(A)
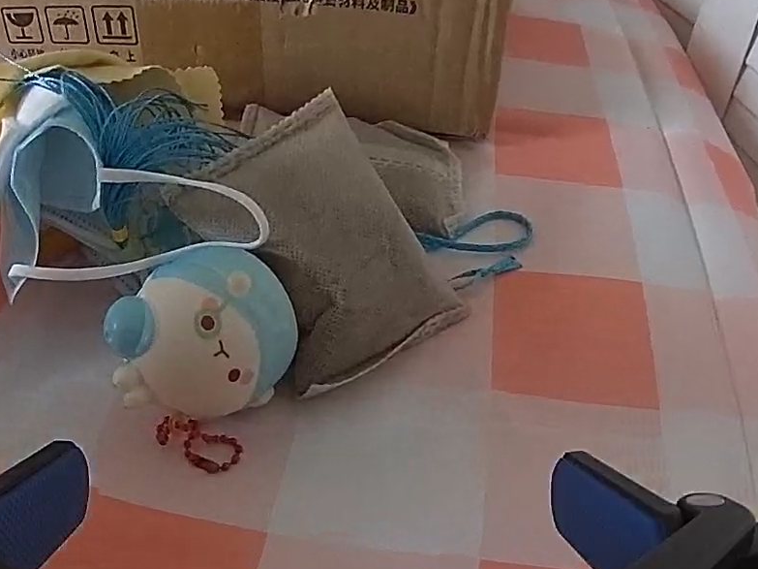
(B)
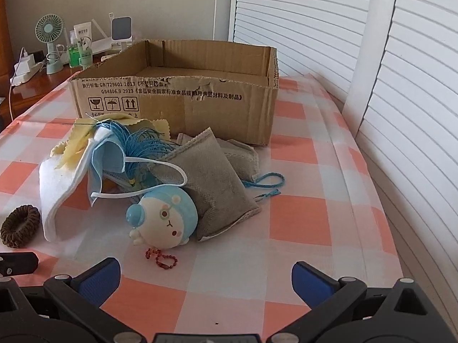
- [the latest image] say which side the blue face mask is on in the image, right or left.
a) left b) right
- a) left
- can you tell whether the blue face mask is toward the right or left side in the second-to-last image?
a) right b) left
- b) left
